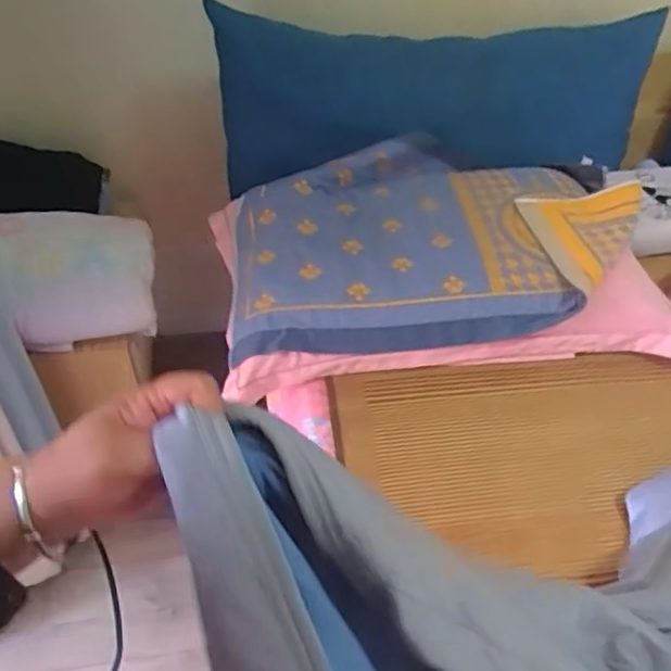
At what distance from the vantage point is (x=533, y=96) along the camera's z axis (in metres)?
1.23

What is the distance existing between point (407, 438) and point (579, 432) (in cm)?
24.4

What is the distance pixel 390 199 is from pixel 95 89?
702 mm

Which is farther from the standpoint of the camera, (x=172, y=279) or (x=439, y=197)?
(x=172, y=279)

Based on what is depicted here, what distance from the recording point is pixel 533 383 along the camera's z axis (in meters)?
0.95

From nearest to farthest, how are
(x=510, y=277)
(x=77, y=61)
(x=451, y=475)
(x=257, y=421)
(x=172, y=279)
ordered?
(x=257, y=421)
(x=451, y=475)
(x=510, y=277)
(x=77, y=61)
(x=172, y=279)

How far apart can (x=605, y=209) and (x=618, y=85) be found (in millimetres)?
321

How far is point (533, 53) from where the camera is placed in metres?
1.22

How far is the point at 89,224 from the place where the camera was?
1.19 m

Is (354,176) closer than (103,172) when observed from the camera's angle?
Yes

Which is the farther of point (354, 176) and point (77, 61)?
point (77, 61)

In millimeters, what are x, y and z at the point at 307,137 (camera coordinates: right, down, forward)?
(-59, -423, 1366)

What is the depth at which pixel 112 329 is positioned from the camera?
1.07 m

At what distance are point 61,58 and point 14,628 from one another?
3.625 feet

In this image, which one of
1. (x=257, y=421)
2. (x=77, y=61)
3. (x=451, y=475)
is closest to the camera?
(x=257, y=421)

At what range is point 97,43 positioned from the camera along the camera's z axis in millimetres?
1230

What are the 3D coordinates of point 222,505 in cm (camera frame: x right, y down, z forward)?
(-5.7, 8.5, 32.2)

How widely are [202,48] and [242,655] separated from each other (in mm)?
1132

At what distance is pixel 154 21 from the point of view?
1155mm

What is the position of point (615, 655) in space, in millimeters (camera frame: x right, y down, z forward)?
(251, 288, 575)

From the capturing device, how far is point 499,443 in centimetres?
87.6

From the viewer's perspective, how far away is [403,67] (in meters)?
1.23

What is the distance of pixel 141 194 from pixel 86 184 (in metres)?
0.19
